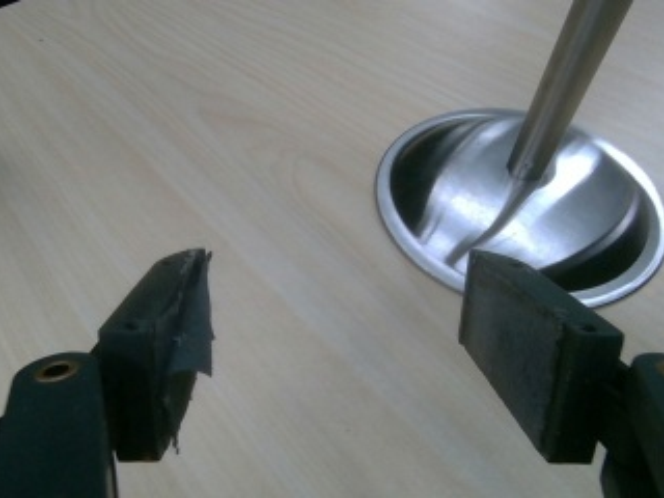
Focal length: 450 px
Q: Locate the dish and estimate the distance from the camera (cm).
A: (x=617, y=223), 23.7 cm
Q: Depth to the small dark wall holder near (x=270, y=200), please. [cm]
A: small dark wall holder not visible
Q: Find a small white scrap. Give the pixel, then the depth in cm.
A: no small white scrap visible
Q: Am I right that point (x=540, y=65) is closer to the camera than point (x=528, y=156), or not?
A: no
